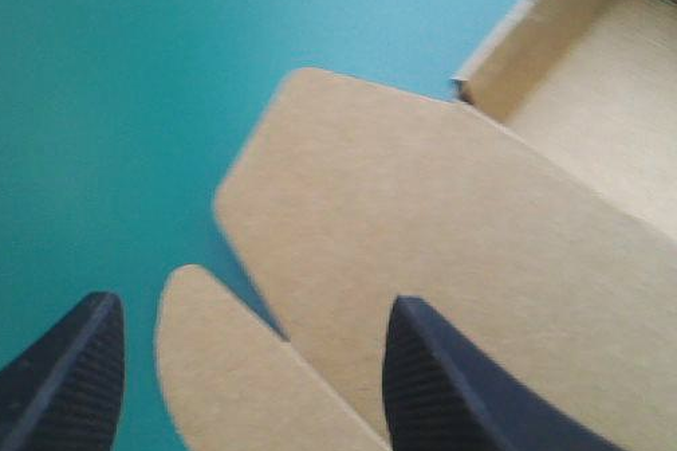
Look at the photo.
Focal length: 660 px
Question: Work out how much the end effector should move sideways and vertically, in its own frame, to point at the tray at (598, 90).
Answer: right 222mm and down 32mm

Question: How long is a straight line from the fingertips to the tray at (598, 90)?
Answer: about 386mm

